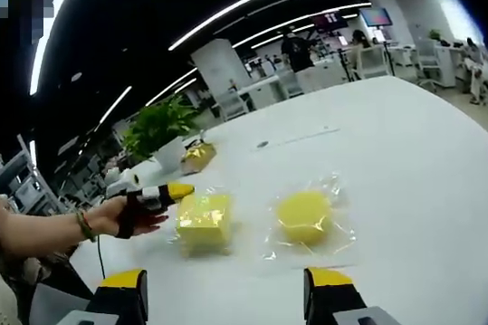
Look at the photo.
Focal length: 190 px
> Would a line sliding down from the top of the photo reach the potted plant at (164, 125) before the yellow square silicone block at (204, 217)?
yes
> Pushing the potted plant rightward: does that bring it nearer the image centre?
yes
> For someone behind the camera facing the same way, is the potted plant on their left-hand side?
yes
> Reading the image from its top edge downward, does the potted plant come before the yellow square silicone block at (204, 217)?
yes
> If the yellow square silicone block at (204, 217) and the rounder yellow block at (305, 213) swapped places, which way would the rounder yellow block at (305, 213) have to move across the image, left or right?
left
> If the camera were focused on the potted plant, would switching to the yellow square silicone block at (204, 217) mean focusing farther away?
no
